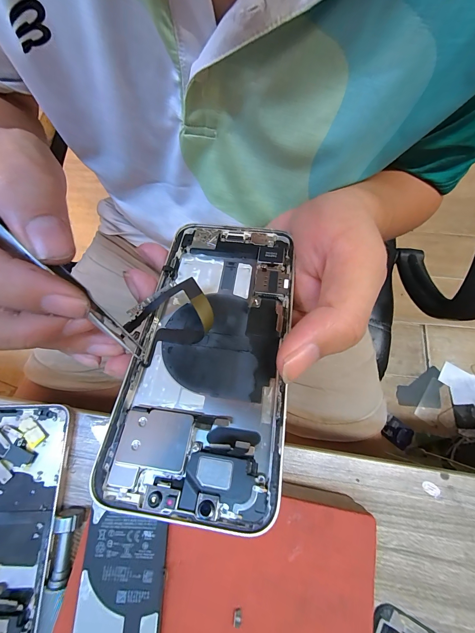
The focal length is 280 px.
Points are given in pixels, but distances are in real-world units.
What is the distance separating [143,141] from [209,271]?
0.553 ft

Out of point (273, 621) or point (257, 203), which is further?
point (257, 203)

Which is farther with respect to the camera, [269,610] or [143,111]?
[143,111]

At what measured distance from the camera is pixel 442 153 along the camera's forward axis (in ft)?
0.825

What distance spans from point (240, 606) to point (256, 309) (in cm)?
15.5

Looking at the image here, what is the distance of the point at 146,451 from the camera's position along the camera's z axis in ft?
0.365

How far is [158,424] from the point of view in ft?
0.380

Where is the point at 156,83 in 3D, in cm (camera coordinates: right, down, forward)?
(-5.9, -17.0, 20.5)

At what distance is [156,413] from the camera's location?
0.118m

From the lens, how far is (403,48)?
6.49 inches

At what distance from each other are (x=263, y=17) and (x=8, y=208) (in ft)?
0.531

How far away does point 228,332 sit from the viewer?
0.463 feet

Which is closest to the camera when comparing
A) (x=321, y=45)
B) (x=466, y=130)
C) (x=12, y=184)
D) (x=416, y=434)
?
(x=12, y=184)

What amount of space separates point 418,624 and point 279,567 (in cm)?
10.3

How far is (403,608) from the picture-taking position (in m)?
0.175

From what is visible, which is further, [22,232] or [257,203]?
[257,203]

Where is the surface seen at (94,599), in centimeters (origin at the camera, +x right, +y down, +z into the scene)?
(-7.3, 14.5, 14.4)

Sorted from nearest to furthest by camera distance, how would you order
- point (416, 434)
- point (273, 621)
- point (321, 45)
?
point (273, 621) < point (321, 45) < point (416, 434)

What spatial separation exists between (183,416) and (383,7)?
23.7cm

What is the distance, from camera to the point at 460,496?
191 mm

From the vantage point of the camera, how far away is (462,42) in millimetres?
166

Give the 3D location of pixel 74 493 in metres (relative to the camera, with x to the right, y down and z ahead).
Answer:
(-0.115, 0.125, 0.199)

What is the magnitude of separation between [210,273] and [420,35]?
17.9 cm
